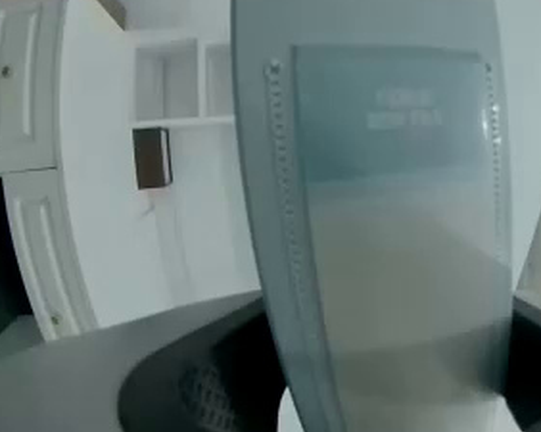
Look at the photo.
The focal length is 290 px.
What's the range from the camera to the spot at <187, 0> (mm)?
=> ~994mm
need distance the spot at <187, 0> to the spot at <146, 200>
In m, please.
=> ~0.761m
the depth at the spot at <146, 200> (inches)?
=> ~43.9in
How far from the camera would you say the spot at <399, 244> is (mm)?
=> ~70mm
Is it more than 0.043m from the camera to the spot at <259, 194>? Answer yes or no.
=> Yes
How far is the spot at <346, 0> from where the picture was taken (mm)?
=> ~58mm
